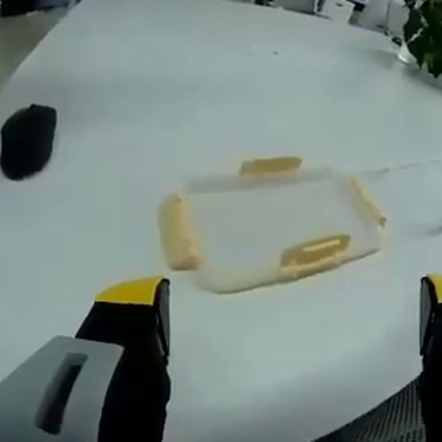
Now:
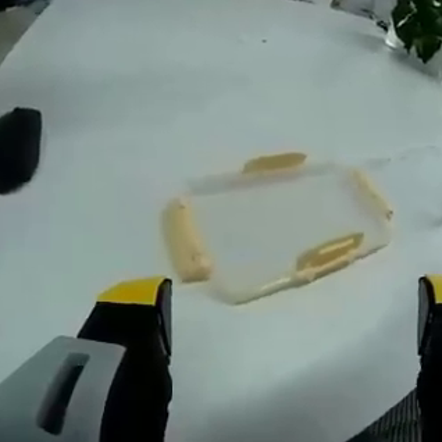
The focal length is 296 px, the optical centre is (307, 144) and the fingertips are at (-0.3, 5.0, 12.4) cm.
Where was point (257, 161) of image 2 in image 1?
[254, 163]
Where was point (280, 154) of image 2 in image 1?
[275, 158]
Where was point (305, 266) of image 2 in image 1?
[289, 262]
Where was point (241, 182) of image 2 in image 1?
[239, 183]
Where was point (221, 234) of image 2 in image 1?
[214, 229]
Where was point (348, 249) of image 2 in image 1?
[334, 250]
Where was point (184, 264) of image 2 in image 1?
[176, 255]
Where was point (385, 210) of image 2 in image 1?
[378, 217]
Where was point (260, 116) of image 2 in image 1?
[264, 123]
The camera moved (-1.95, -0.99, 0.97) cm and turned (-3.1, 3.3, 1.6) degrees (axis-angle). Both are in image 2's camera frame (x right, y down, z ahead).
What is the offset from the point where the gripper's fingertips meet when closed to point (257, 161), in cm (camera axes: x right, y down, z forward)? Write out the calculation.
In image 1: (254, 163)
Lens distortion: small
Without the rotation = (254, 163) rotated by (3.1, -3.3, -1.6) degrees = (237, 149)
Shift in x = 237 − 257 = -20 px
Pixels from centre = 237 − 307 = -70 px
Depth = (focal length × move right − pixels from centre × move ahead) / shift = (296 × (-1.95) − (-70) × 0.97) / (-20) = (-577.2 − (-67.9)) / (-20) = -509.3 / (-20) = 25.5 cm
Right of the camera = (x − centre x) × depth / focal length = (257 − 307) × 25.5 / 296 = -4.3 cm
Down from the camera = (y − centre y) × depth / focal length = (161 − 144) × 25.5 / 296 = 1.5 cm
Offset = (right, down, depth) − fingertips = (-4.3, 1.5, 25.5) − (-0.3, 5.0, 12.4) = (-4.0, -3.5, 13.1) cm
If I closed now, would that point be between the fingertips? no
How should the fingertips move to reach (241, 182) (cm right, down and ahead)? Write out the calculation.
In image 1: (239, 183)
Lens distortion: small
Without the rotation = (239, 183) rotated by (3.1, -3.3, -1.6) degrees = (222, 169)
Shift in x = 222 − 241 = -19 px
Pixels from centre = 222 − 307 = -85 px
Depth = (focal length × move right − pixels from centre × move ahead) / shift = (296 × (-1.95) − (-85) × 0.97) / (-19) = (-577.2 − (-82.45)) / (-19) = -494.75 / (-19) = 26.0 cm
Right of the camera ≈ -6.0 cm
Down from the camera ≈ 3.4 cm
Offset = (right, down, depth) − fingertips = (-6.0, 3.4, 26.0) − (-0.3, 5.0, 12.4) = (-5.7, -1.6, 13.6) cm
If I closed now, would that point be between the fingertips? no
